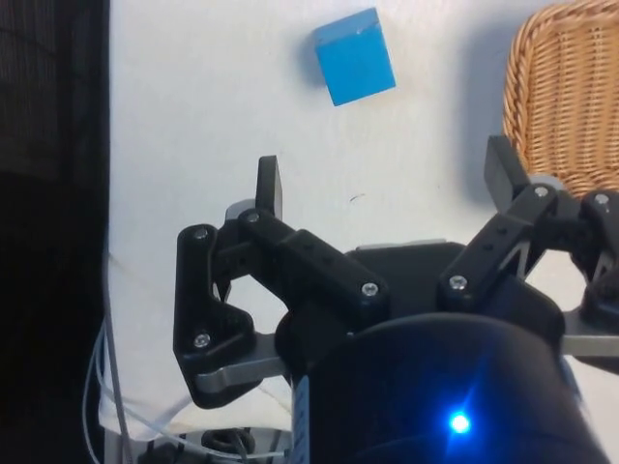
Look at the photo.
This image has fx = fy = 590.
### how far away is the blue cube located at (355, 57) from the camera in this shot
~434 mm.

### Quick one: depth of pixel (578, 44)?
~461 mm.

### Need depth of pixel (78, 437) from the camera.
~881 mm.

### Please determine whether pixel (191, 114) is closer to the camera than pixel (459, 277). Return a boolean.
False

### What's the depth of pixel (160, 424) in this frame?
~752 mm.

